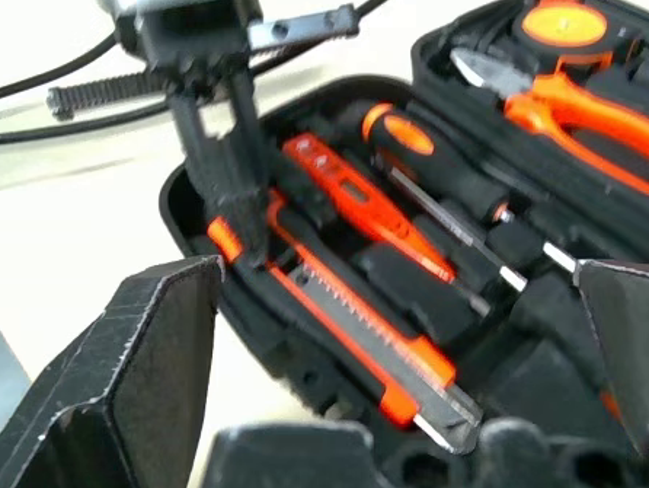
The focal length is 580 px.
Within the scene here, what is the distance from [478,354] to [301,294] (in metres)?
0.07

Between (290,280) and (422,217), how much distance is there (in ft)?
0.21

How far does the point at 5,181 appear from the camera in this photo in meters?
0.30

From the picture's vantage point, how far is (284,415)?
215 millimetres

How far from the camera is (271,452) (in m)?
0.05

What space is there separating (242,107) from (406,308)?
0.312 feet

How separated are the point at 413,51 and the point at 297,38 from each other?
11.8 cm

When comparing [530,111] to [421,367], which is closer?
[421,367]

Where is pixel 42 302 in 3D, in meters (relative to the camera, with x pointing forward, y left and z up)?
(0.254, 0.120, -0.025)

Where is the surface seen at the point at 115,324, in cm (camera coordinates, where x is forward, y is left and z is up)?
(6.9, 2.4, -0.9)

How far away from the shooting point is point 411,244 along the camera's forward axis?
0.771 ft

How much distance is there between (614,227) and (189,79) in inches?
6.69

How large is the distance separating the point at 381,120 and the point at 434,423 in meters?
0.15

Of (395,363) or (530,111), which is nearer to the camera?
(395,363)

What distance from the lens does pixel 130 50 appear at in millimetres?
187

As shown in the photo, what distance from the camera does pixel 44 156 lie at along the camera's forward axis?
0.31 m

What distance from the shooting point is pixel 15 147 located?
0.32m

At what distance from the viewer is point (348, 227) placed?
25.0 centimetres

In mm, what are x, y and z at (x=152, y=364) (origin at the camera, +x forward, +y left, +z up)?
(69, 20, -14)

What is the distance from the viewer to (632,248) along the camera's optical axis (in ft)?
0.72
